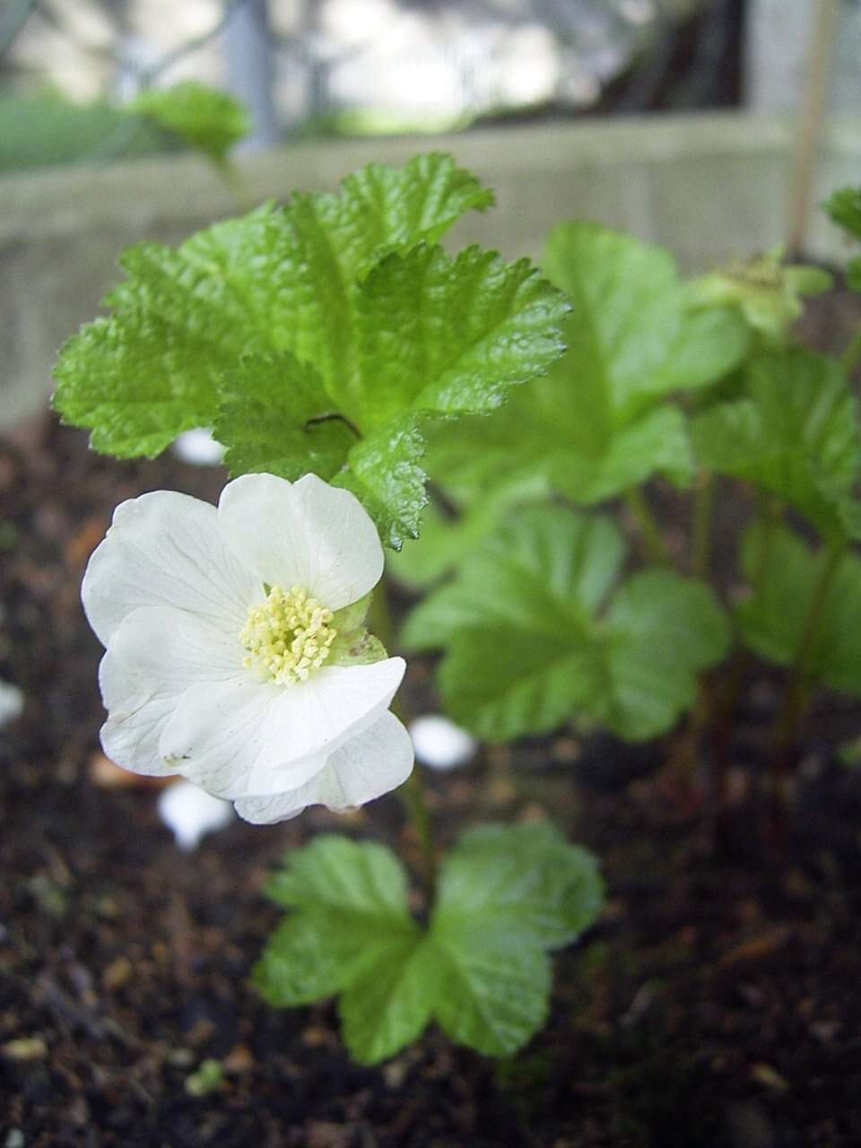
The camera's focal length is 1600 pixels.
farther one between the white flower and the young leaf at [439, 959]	the young leaf
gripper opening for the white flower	3.0 centimeters
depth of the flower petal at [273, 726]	13.3 centimeters
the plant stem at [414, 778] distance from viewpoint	16.7 centimeters
